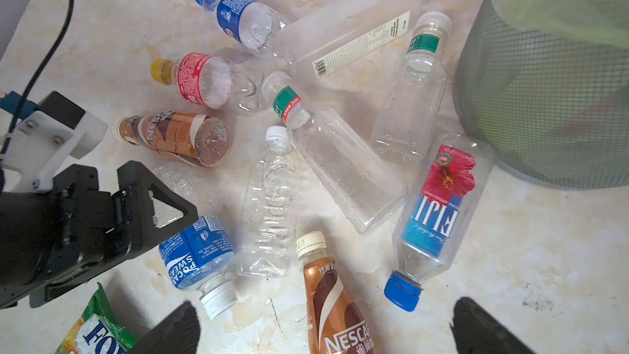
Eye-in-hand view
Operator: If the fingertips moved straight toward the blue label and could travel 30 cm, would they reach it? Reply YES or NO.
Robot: YES
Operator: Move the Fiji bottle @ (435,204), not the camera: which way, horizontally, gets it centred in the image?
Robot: Left
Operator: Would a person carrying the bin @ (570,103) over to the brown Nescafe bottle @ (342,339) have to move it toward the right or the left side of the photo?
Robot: Left
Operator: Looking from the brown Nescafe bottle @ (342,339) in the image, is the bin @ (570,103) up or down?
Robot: Up
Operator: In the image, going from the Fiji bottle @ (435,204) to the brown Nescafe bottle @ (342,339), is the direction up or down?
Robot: Down
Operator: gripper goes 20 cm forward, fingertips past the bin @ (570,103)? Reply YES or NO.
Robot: YES
